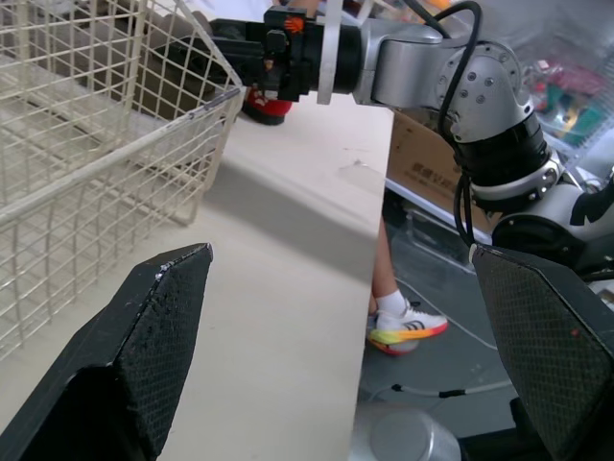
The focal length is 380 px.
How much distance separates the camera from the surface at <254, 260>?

That's 27.7 cm.

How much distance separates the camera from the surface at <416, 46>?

That's 26.1 cm.

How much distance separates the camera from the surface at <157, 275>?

That's 7.3 cm.

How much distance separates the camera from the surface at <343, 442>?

That's 20.6 cm.

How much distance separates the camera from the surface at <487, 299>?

That's 9.5 cm.

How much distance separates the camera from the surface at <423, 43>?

That's 26.5 cm.

